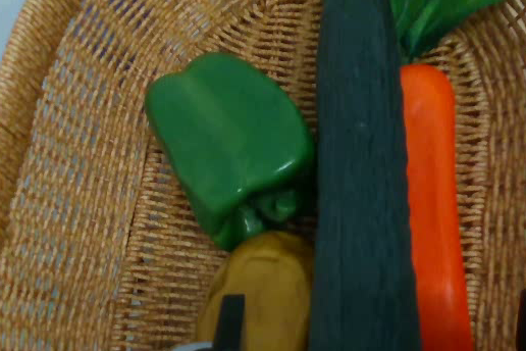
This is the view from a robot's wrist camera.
To place the carrot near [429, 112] at the green pepper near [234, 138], which direction across the image would it travel, left or right?
(a) left
(b) right
a

Does the green pepper measure over 2.3 cm across?
(a) Yes
(b) No
a

